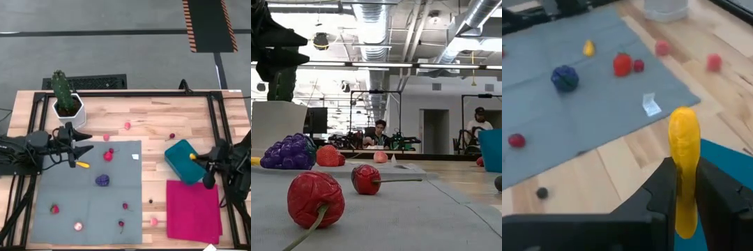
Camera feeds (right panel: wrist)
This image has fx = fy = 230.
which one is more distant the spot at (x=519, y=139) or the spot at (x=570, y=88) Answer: spot at (x=570, y=88)
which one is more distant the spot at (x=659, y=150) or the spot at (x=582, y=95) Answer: spot at (x=582, y=95)
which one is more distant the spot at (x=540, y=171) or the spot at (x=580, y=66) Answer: spot at (x=580, y=66)
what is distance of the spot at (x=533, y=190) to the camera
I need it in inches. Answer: 13.6
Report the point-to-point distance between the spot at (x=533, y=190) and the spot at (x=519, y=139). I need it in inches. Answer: 3.7
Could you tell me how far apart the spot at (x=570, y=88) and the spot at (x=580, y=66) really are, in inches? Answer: 3.1
